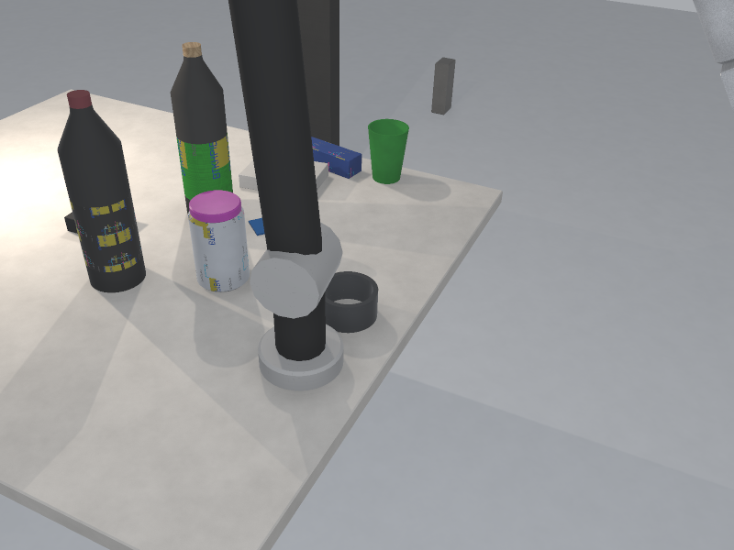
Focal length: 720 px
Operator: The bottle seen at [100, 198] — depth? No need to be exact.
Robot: 3 ft
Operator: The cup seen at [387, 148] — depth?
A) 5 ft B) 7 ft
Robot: A
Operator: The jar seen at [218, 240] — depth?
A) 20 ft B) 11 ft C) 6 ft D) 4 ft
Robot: D
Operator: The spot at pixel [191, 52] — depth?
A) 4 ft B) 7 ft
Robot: A
